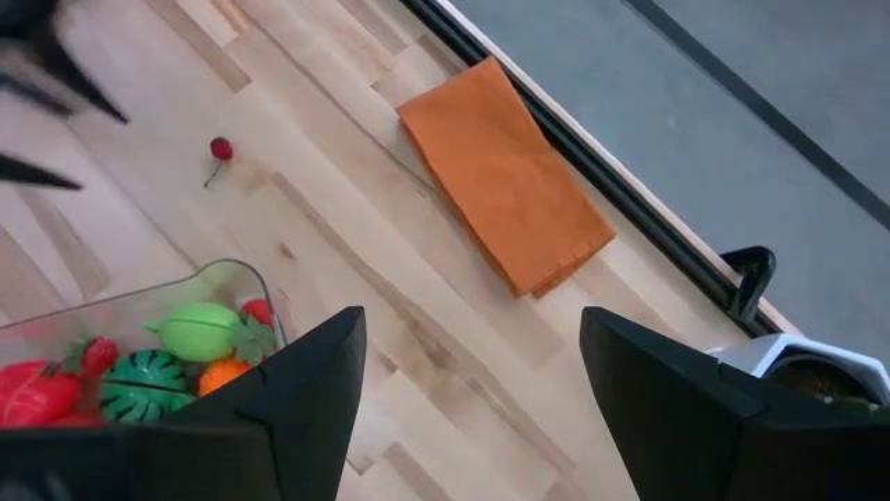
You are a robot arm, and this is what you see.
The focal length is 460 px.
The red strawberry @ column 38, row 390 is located 41.4 centimetres from the end effector's fingertips.
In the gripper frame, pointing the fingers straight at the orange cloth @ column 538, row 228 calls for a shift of 8.2 centimetres right and 8.3 centimetres down.
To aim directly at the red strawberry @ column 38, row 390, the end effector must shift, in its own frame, down.
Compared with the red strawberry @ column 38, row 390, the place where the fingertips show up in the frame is higher.
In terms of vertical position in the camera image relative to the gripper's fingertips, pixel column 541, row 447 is further down.
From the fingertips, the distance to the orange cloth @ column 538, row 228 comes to 35.4 centimetres.
